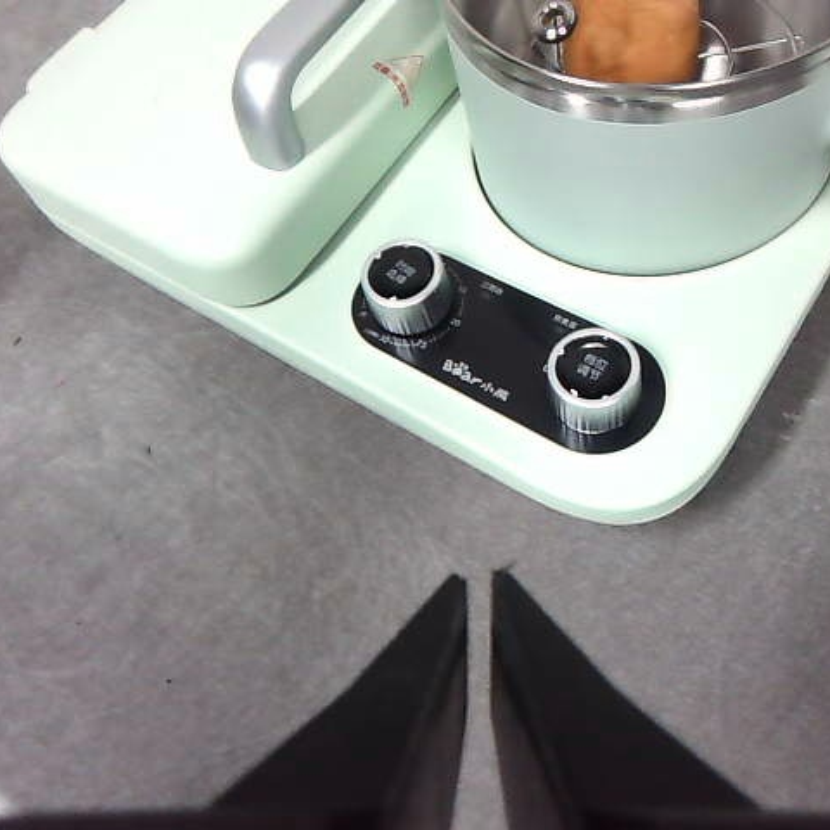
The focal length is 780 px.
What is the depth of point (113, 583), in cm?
34.6
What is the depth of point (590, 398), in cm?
27.1
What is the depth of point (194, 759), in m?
0.308
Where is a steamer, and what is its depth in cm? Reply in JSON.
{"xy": [654, 172], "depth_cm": 25.9}
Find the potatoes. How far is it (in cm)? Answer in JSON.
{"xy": [632, 37], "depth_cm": 26.6}
